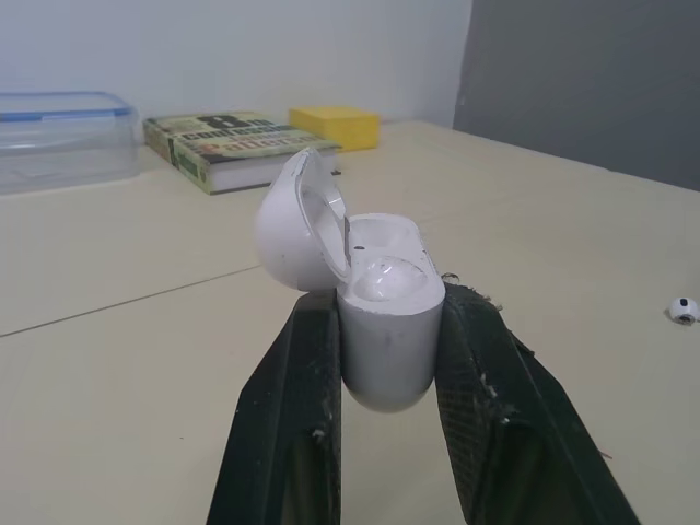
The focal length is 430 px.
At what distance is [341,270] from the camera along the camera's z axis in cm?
8.1

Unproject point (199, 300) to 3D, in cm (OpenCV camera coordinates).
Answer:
(-9.6, 2.3, 27.0)

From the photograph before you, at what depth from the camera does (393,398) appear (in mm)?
83

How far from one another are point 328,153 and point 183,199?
17.3 cm

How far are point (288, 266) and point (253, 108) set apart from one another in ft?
2.09

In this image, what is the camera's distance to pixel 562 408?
62mm

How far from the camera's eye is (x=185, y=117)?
59.0cm

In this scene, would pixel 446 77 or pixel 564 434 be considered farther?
pixel 446 77

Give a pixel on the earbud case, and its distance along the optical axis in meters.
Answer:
(387, 327), 0.074 meters

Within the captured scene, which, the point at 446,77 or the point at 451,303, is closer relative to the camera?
the point at 451,303

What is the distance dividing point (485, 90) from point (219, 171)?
2.011 feet

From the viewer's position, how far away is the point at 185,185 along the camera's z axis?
456mm

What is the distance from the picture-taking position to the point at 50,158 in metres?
0.42

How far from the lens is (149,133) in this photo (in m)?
0.56

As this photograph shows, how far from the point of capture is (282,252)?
0.08 m

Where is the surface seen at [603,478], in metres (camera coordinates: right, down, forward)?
(0.032, 0.028, 0.055)

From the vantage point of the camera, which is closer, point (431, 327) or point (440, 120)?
point (431, 327)

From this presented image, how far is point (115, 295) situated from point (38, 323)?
0.04 m

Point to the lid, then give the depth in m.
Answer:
(293, 223), 0.078 m
